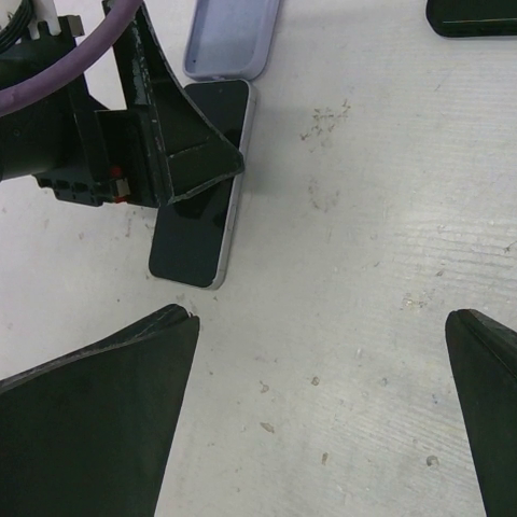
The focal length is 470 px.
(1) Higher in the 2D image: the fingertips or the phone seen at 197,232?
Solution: The phone seen at 197,232.
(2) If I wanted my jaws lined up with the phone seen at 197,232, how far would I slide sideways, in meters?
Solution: 0.088 m to the left.
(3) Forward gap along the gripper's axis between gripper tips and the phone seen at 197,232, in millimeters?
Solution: Approx. 142 mm.
